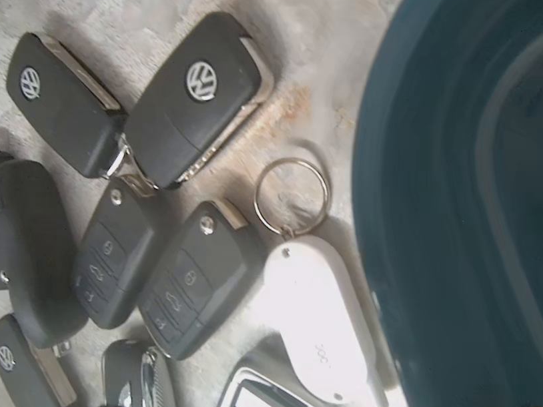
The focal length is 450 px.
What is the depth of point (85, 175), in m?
0.197
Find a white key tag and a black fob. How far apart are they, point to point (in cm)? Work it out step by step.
White key tag: pixel (323, 325), depth ≈ 15.6 cm
Black fob: pixel (211, 81), depth ≈ 15.2 cm
Offset in the image plane ≈ 8.7 cm
Depth offset = 15.6 - 15.2 = 0.4 cm
Total distance = √(offset in the image plane² + depth offset²) = √(8.7² + 0.4²) = 8.7 cm
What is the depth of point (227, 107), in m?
0.151
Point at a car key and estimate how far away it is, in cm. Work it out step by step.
Position in the image: (211, 262)
Opposite edges: (164, 252), (235, 308)
Size in pixels = √((235 - 164)² + (308 - 252)²) = 90 px
True size ≈ 3.5 cm
Distance from the camera = focal length × true size / size in pixels = 450 × 3.5 / 90 = 17.5 cm
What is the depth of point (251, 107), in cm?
15.2
